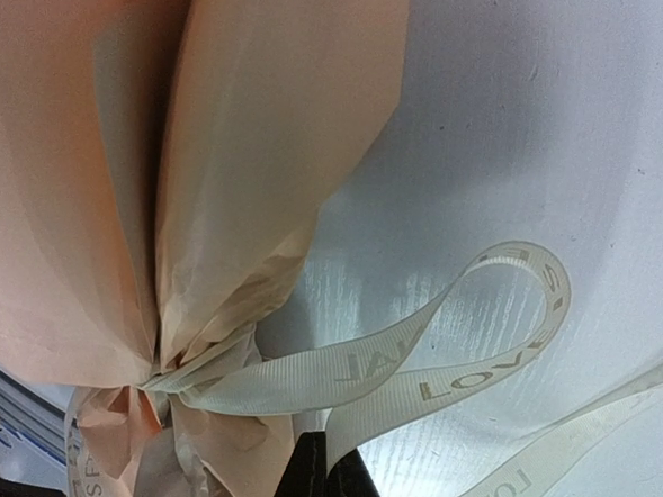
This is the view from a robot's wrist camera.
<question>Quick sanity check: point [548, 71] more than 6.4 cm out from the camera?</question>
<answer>Yes</answer>
